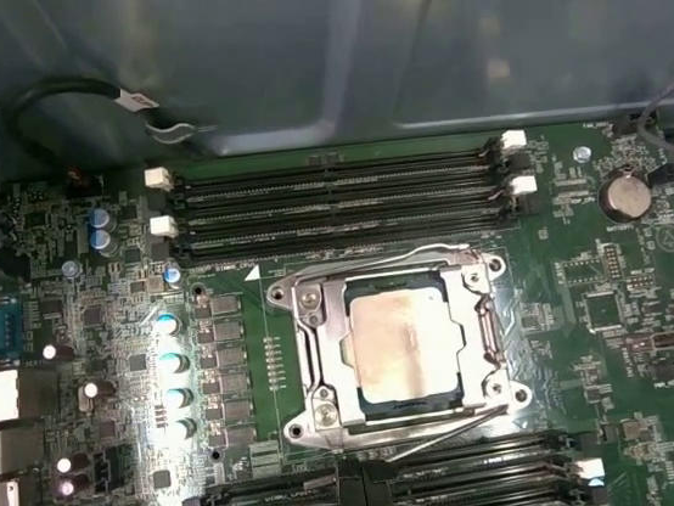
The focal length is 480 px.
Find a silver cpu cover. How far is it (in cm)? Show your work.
Pixel: (405, 346)
Opposite edges: (299, 363), (497, 329)
Apparent size = sqrt((497 - 299)**2 + (363 - 329)**2) = 201 px
True size ~ 8.2 cm
Distance from the camera = focal length * true size / apparent size = 480 * 8.2 / 201 = 19.6 cm
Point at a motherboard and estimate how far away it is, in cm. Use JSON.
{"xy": [211, 329], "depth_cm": 19.4}
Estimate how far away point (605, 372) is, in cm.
20.4
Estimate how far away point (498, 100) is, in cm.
19.8
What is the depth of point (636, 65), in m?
0.186
